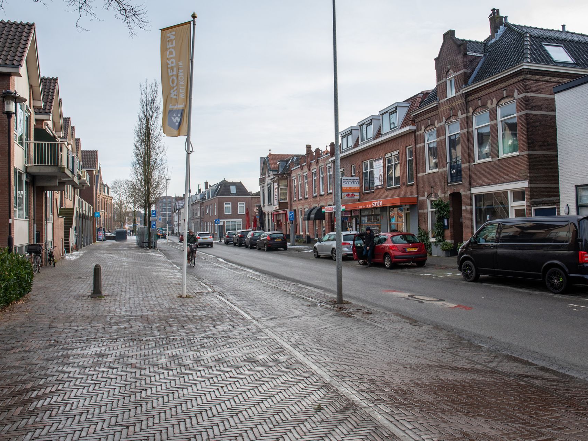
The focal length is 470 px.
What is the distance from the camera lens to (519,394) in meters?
4.69

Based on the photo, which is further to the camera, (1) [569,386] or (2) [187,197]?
(2) [187,197]

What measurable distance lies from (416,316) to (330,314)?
1692 millimetres

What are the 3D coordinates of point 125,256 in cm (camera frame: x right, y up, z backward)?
(-990, -214, -2779)

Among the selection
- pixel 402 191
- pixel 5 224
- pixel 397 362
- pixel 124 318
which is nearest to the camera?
pixel 397 362

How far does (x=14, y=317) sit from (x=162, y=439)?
650 cm

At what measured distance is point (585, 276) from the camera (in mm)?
10558

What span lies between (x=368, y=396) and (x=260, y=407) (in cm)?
107

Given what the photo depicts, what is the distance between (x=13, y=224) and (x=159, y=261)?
9527 millimetres

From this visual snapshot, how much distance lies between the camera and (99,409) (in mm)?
4407

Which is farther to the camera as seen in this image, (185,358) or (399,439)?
(185,358)

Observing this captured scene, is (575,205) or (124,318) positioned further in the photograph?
(575,205)

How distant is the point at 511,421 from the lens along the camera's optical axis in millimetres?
4004

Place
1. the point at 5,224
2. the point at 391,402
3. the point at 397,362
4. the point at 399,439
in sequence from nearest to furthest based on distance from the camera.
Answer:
the point at 399,439 → the point at 391,402 → the point at 397,362 → the point at 5,224

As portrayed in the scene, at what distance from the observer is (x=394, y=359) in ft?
19.7

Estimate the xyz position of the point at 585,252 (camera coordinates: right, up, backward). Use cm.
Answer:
(666, -74, -1057)

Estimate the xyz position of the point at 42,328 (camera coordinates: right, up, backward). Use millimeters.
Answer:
(-4171, -1796, -7873)

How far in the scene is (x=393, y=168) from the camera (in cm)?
2857

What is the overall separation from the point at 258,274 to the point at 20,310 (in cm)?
920

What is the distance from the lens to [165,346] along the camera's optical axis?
6.71m

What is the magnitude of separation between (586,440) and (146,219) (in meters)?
40.9

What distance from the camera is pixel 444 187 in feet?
76.6

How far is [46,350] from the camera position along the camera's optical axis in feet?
21.3
